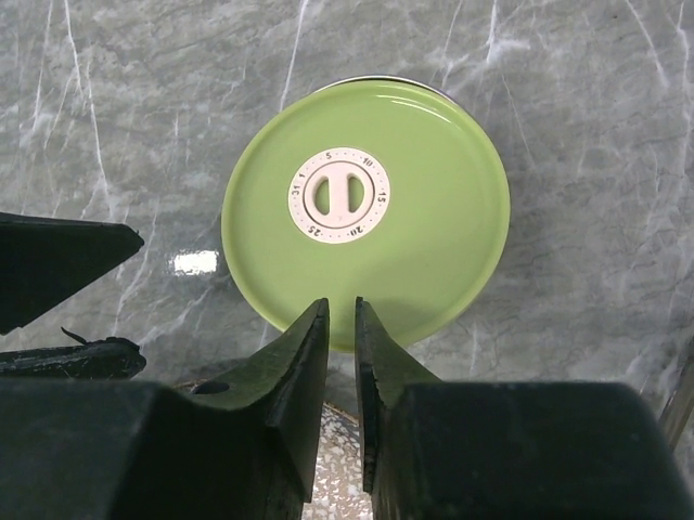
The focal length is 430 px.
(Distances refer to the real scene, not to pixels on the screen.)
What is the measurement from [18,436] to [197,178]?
0.881 ft

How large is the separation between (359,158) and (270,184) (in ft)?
0.130

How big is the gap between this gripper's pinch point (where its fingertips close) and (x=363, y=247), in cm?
3.1

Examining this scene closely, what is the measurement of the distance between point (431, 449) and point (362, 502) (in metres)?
0.241

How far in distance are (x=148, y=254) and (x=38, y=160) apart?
0.119 m

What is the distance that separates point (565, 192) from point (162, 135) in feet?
0.839

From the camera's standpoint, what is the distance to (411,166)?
6.77 inches

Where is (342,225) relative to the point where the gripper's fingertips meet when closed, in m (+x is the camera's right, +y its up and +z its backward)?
(0.000, 0.031, -0.023)

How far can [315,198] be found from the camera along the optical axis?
7.03 inches

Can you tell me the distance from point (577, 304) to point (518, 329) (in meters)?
0.033

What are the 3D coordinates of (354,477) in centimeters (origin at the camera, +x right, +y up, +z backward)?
(-0.1, -12.4, -24.0)

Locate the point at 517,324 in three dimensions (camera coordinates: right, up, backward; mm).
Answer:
(89, -36, -231)

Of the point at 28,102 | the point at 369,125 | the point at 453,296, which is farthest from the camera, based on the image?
the point at 28,102

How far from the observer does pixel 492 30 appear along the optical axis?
239 millimetres

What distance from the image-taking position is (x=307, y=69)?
0.868 ft

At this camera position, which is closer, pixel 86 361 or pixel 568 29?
pixel 86 361

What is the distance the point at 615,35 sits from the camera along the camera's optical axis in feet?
0.737

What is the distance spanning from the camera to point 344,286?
0.165 m

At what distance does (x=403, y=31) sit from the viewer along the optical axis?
0.824 ft

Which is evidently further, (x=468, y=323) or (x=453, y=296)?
(x=468, y=323)

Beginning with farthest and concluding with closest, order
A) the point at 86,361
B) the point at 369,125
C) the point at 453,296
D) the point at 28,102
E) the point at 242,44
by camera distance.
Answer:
the point at 28,102 > the point at 242,44 > the point at 369,125 > the point at 453,296 > the point at 86,361

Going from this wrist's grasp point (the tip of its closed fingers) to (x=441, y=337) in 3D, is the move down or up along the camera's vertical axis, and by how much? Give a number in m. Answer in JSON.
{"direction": "down", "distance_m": 0.026}

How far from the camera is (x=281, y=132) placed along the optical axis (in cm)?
18.7

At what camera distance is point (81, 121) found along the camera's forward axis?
303 mm

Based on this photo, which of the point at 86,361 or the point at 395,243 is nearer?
the point at 86,361

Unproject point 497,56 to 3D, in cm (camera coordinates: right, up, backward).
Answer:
(8.0, 11.3, -23.8)

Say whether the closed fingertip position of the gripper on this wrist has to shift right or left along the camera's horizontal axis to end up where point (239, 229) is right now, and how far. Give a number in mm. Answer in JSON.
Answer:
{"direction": "left", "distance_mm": 44}
